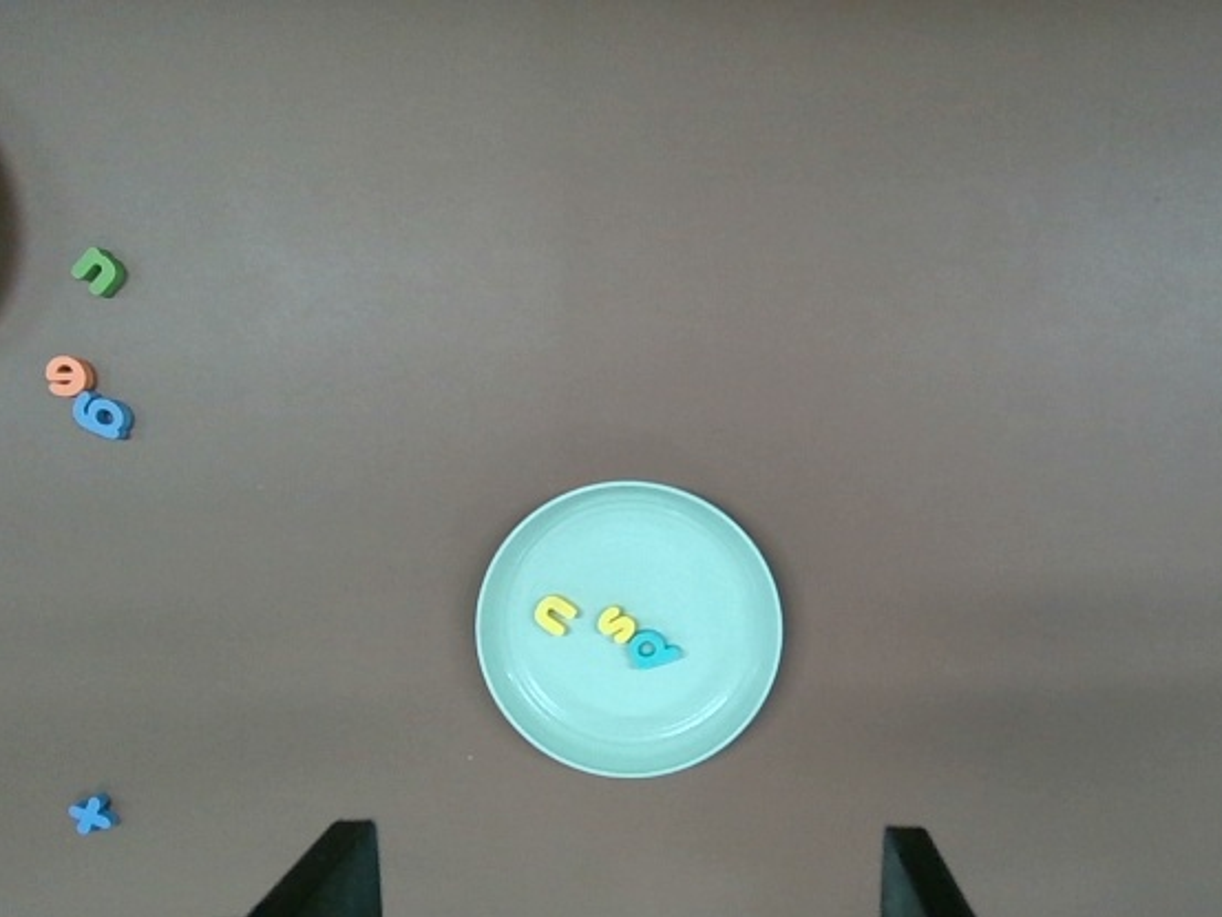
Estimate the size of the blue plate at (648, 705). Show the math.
True size: about 19.9 cm
Edge pixels: (476, 629), (781, 629)
Apparent size = 781 - 476 = 305 px
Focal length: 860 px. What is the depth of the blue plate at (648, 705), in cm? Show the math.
Depth = focal length * true size / apparent size = 860 * 19.9 / 305 = 56.1 cm
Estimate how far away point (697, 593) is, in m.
0.570
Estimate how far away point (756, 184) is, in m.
0.536
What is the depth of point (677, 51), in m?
0.524
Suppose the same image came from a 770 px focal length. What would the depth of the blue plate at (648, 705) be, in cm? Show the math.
Depth = focal length * true size / apparent size = 770 * 19.9 / 305 = 50.2 cm
